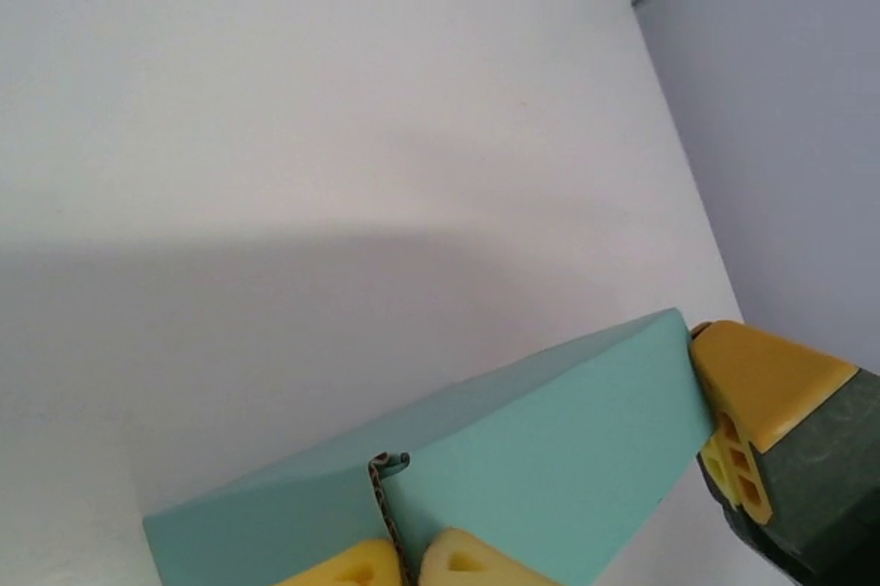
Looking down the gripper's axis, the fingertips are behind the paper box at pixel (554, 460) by 3 cm.
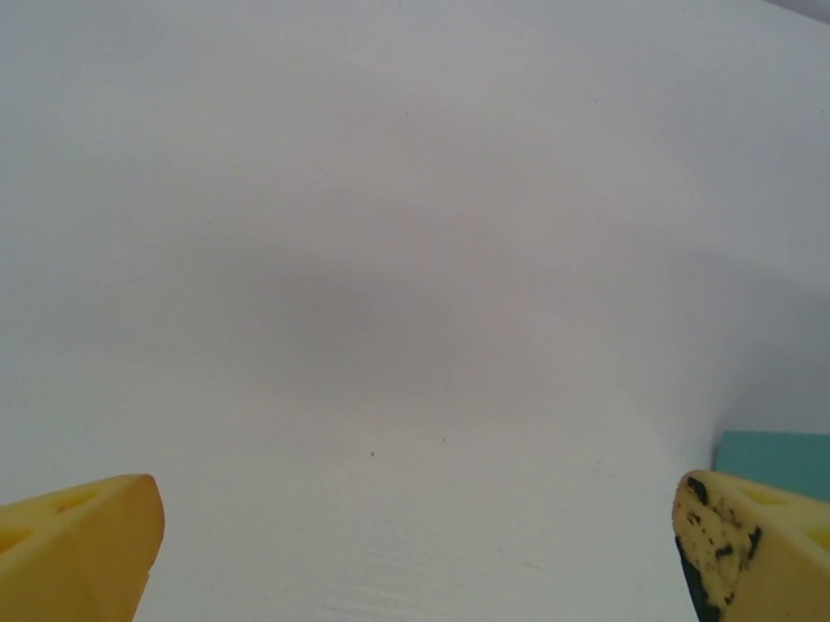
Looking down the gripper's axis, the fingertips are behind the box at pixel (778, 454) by 12 cm.
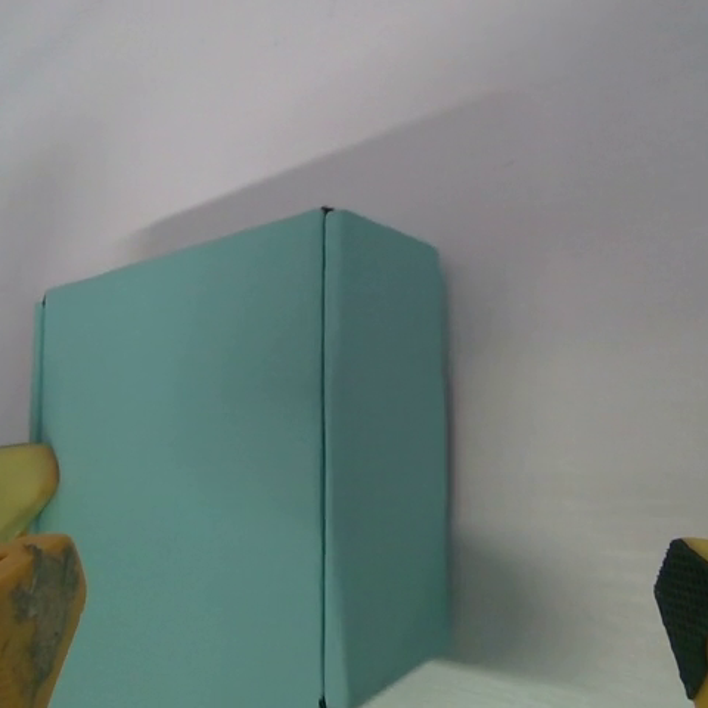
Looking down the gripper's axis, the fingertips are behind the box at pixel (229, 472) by 5 cm.
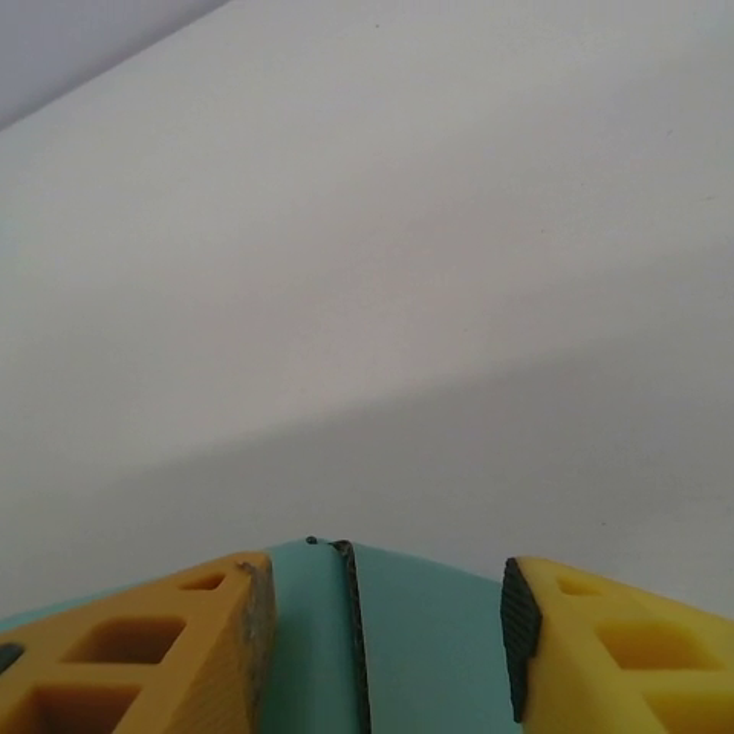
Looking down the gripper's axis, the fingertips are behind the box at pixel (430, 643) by 6 cm.
